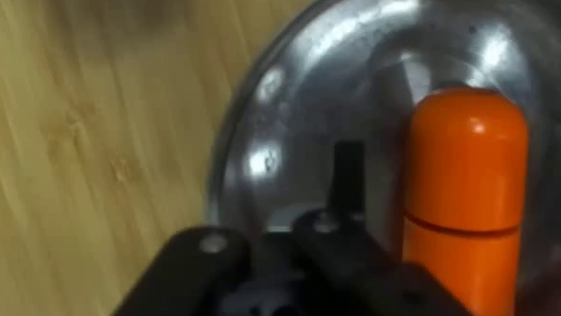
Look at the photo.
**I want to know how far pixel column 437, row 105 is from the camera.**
around 18.1 cm

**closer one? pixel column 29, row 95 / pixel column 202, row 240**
pixel column 202, row 240

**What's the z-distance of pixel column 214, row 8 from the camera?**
around 20.0 cm

